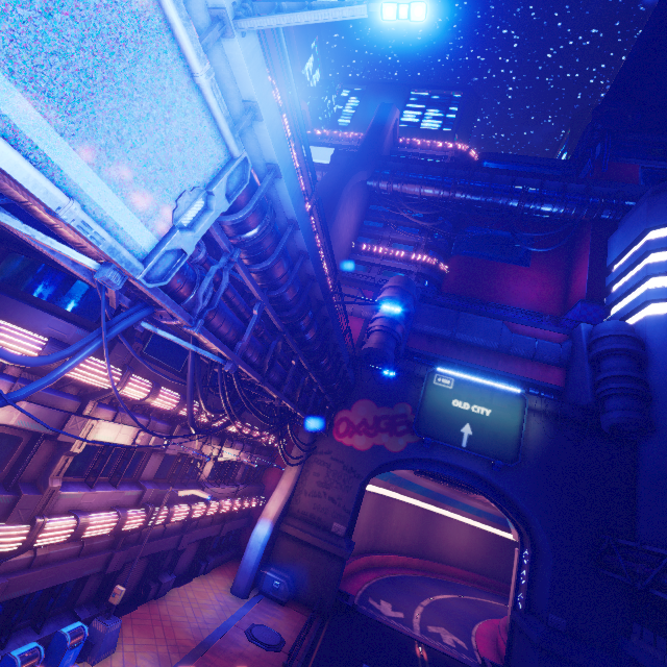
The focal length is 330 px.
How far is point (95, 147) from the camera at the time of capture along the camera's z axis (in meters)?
4.22

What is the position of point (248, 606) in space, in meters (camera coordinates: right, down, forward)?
(-4.96, 15.92, 19.48)

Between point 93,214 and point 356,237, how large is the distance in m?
44.8

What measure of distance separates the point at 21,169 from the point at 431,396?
2635 centimetres

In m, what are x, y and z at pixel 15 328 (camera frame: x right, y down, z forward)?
(-8.32, -0.12, 8.72)

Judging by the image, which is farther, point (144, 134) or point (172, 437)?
point (172, 437)

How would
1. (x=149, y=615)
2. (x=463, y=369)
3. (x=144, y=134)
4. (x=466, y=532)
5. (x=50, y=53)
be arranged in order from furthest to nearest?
(x=466, y=532) > (x=463, y=369) > (x=149, y=615) > (x=144, y=134) > (x=50, y=53)

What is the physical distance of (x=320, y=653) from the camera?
17.8 metres

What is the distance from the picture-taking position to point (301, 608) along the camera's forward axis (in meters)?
21.8

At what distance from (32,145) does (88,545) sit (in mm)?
14268

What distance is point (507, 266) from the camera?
42.7 meters

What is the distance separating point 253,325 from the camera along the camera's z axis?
35.3 feet

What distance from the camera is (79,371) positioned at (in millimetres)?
9711

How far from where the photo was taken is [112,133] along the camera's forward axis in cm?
432

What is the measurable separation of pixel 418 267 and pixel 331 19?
39336 mm

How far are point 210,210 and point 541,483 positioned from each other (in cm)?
2759

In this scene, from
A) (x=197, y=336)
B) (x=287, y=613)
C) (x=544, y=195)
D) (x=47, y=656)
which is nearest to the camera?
(x=197, y=336)

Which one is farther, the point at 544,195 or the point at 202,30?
the point at 544,195

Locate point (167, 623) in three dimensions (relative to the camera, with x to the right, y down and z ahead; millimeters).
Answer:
(-7632, 13327, 15312)

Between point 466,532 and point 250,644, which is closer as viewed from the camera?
point 250,644

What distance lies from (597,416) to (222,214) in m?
28.9

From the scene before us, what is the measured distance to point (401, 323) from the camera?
2650 centimetres

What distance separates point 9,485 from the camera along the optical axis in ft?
29.8
